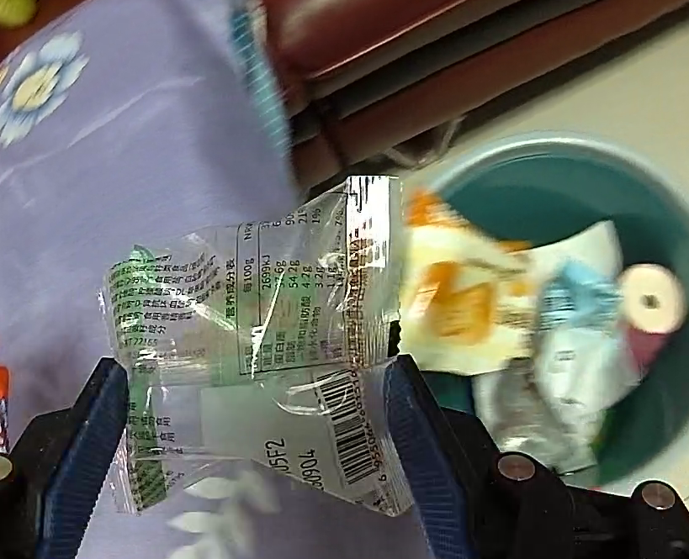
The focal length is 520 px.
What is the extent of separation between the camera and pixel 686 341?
0.944 ft

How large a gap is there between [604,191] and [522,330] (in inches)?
4.47

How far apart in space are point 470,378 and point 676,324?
150 mm

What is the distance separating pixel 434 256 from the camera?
0.29m

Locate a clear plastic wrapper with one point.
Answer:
[257,336]

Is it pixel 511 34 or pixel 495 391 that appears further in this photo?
pixel 511 34

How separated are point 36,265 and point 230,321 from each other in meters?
0.27

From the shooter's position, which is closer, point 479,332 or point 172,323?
point 172,323

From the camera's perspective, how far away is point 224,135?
1.092ft

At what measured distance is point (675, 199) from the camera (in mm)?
277

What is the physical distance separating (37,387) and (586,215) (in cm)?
39.3

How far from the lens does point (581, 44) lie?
0.66m

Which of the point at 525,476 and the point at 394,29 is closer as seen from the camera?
the point at 525,476

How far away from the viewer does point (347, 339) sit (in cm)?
12.9

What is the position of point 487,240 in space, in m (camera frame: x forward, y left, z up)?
(0.306, -0.087, 0.022)

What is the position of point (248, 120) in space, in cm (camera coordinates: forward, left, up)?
(37.6, 7.1, 12.1)

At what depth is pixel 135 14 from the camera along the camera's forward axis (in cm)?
41.2

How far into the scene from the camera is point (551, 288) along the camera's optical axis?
32.9cm
